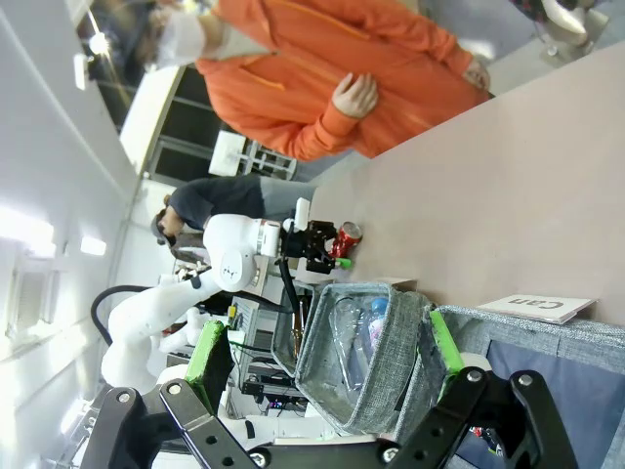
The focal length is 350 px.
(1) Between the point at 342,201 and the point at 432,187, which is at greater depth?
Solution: the point at 342,201
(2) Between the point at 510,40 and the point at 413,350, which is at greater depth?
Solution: the point at 510,40
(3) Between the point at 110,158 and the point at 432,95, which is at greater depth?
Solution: the point at 110,158
